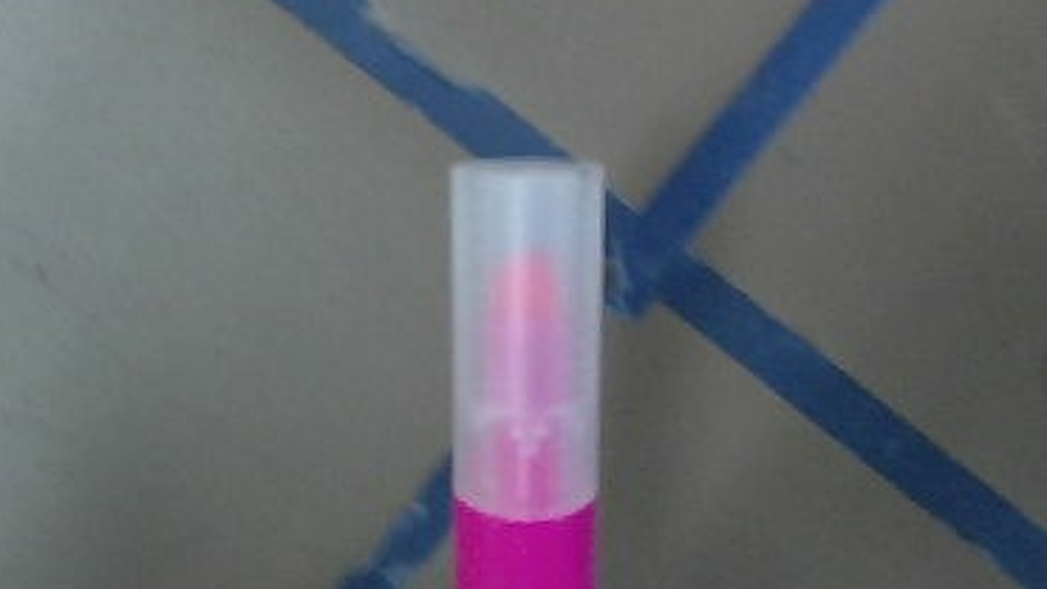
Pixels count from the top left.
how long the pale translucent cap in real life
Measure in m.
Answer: 0.04 meters
